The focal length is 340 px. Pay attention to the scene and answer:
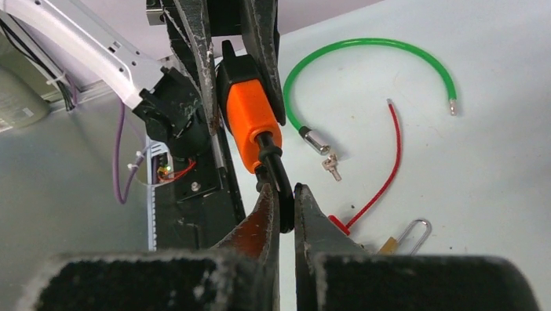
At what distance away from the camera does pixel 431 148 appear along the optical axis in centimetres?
47.9

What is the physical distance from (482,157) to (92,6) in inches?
29.20

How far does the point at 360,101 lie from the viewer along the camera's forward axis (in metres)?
0.566

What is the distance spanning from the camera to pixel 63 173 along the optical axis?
624mm

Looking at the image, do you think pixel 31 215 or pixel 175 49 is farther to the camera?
pixel 31 215

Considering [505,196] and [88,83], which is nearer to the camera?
[505,196]

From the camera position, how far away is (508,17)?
61.0cm

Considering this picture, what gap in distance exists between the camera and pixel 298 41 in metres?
0.708

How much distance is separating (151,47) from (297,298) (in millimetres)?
806

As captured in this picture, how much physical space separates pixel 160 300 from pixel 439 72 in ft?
2.040

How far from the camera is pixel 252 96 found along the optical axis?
0.147 metres

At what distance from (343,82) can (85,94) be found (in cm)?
56.8

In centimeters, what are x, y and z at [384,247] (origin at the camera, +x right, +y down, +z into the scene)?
(12.7, 10.6, 38.5)

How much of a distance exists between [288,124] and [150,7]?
385 mm

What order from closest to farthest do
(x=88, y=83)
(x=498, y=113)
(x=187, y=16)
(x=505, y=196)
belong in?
1. (x=187, y=16)
2. (x=505, y=196)
3. (x=498, y=113)
4. (x=88, y=83)

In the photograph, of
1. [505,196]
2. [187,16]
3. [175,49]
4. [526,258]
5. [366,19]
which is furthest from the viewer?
[366,19]

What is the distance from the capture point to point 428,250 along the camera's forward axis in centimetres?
39.7

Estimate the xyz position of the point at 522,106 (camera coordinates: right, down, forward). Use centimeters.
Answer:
(37.1, -7.4, 48.6)

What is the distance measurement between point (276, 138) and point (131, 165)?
503mm

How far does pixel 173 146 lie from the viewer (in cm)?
52.0

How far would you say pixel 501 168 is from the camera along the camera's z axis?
1.432ft

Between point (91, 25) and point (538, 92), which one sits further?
point (538, 92)

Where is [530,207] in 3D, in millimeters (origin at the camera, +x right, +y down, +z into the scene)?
(313, 65, 398)
